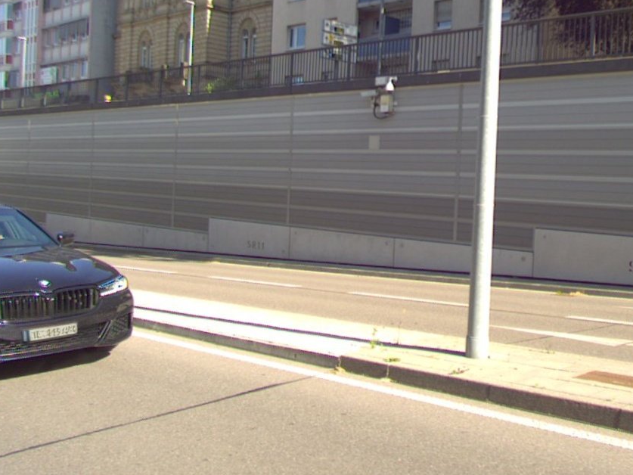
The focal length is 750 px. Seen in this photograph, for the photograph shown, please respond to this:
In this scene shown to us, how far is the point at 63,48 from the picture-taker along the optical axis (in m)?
63.2

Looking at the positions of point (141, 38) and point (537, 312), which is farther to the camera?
point (141, 38)

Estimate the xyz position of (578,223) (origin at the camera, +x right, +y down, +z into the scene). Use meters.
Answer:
(5.22, -0.26, 14.52)

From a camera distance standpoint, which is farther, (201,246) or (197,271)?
(201,246)

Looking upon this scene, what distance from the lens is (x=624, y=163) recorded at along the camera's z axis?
1375 cm

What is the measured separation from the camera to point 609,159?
14.0m

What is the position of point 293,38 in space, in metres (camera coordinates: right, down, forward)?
(-1.40, -12.00, 46.67)

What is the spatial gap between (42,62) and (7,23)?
8477mm

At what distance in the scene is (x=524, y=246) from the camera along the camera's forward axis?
15517 millimetres

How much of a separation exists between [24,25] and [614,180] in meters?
63.7

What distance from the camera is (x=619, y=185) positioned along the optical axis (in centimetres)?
1384

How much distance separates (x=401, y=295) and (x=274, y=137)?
9364 millimetres

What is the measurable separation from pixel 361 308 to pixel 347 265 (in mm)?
8462

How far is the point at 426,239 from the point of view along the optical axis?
57.5 feet

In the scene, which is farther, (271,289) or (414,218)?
(414,218)

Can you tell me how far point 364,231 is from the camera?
1912 centimetres

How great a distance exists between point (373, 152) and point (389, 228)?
1.95m

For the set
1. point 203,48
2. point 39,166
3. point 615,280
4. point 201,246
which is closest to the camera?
point 615,280

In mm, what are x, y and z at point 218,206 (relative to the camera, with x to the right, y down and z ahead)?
(-2930, -945, 23876)

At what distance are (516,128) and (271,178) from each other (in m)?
8.40

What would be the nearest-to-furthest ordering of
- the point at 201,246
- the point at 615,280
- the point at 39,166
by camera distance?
the point at 615,280 < the point at 201,246 < the point at 39,166

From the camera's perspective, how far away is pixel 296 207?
21.1 meters

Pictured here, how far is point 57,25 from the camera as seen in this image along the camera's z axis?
209 feet
